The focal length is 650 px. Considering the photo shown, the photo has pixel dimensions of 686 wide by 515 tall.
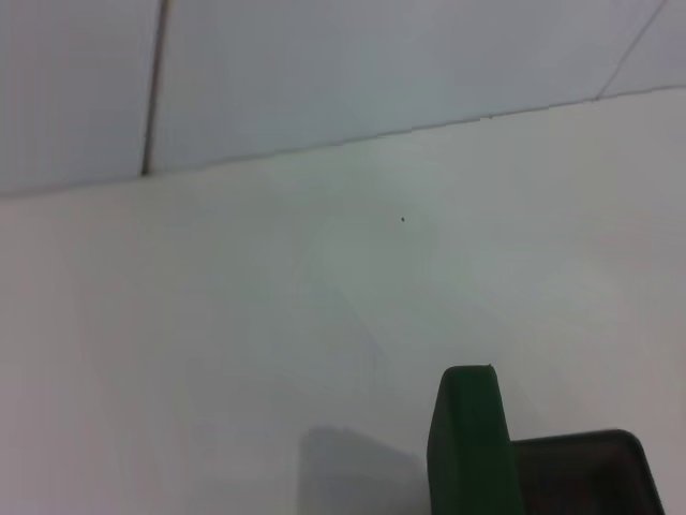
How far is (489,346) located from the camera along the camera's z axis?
1.150ft

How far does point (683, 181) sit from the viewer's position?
50.9cm
